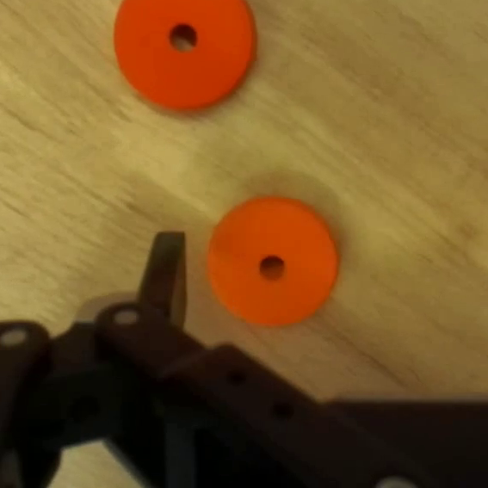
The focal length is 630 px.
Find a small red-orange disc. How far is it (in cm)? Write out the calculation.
Location: (184, 24)
Edges: (114, 37), (256, 37)
Size in pixels = 256 - 114 = 142 px
Physical size ≈ 3.6 cm
Depth = focal length * physical size / size in pixels = 630 * 3.6 / 142 = 16.0 cm
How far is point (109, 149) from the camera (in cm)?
17.8
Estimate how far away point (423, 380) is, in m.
0.192
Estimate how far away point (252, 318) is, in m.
0.182
